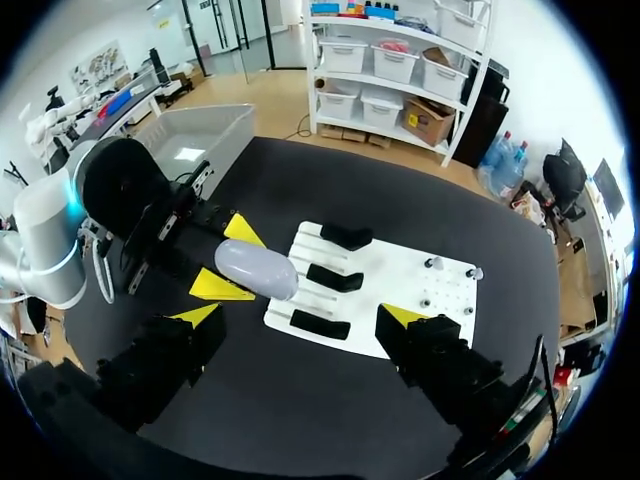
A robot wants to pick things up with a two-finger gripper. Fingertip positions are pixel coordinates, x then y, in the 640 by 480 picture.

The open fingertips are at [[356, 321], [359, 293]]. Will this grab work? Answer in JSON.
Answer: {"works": false, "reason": "finger_hits_object"}

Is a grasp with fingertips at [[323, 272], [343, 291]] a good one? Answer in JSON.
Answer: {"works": false, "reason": "too_narrow"}

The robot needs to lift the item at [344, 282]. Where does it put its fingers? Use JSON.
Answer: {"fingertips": [[328, 298], [337, 267]]}

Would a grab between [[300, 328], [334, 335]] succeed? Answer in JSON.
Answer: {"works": false, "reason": "too_narrow"}

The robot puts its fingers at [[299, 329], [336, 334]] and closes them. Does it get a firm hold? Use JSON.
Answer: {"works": false, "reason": "too_narrow"}

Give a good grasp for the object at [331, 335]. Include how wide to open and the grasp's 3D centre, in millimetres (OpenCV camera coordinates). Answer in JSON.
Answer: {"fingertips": [[313, 343], [324, 309]], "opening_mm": 43, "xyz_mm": [14, 109, 230]}

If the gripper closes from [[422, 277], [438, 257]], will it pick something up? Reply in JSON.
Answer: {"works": true}

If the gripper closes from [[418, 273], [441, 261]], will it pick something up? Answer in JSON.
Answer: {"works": true}

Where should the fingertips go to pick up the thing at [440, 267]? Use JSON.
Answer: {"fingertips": [[412, 263], [450, 272]]}

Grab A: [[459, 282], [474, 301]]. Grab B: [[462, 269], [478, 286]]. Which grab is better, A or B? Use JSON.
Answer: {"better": "B", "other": "misses"}

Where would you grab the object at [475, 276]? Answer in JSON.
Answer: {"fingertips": [[469, 264], [472, 289]]}

